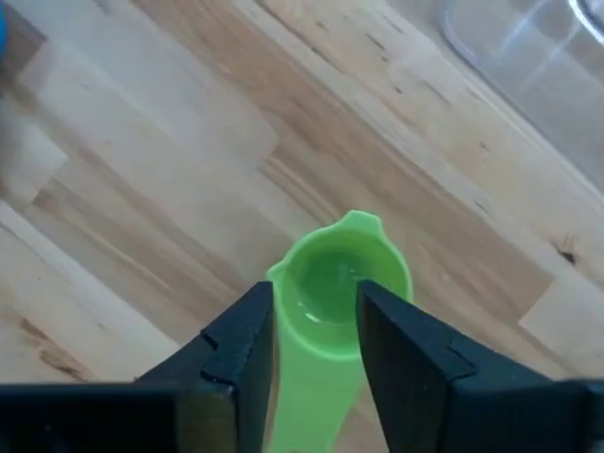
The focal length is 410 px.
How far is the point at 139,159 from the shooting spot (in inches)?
8.85

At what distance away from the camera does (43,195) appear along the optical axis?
22.2 centimetres

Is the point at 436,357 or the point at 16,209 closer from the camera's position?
the point at 436,357

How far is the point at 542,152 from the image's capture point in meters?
0.236

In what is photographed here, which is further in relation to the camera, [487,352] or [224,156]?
[224,156]

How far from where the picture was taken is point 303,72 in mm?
228

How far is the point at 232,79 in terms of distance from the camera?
0.743ft

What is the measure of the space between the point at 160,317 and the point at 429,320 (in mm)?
183

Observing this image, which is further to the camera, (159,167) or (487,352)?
(159,167)

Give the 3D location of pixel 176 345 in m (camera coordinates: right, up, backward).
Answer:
(-0.072, -0.068, -0.228)

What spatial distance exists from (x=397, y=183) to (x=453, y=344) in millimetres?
170

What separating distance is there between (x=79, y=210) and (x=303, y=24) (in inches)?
6.46

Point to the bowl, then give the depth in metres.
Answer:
[339,296], 0.227 metres

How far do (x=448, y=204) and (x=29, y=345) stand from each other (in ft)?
0.829

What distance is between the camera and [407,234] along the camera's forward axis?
23.4 centimetres

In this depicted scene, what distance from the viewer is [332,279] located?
22.7 centimetres

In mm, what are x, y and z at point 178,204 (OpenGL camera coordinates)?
(-70, 12, -227)

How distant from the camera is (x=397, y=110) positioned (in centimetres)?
23.2
